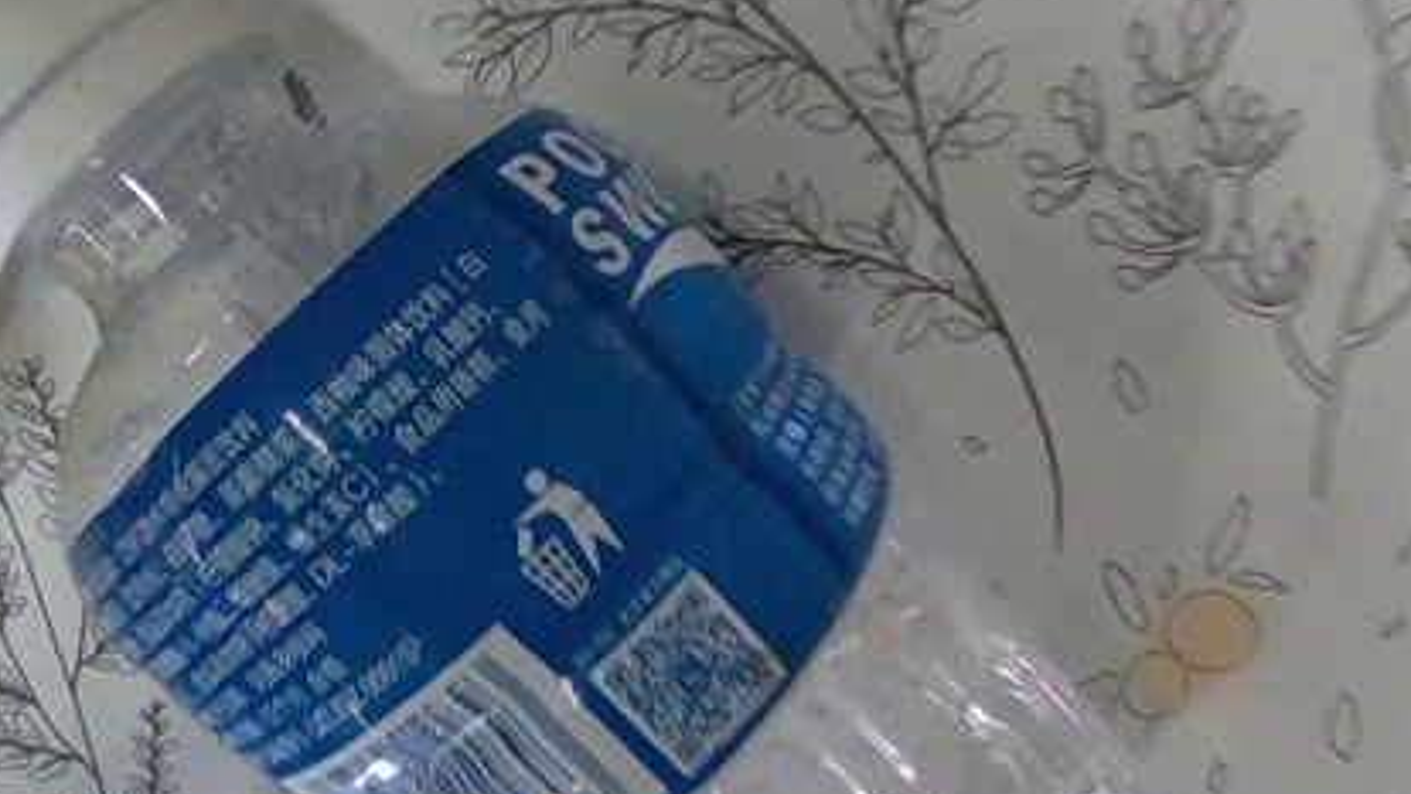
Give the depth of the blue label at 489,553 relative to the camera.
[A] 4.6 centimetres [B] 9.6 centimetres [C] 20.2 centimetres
[B]
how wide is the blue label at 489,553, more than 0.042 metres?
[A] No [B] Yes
[B]
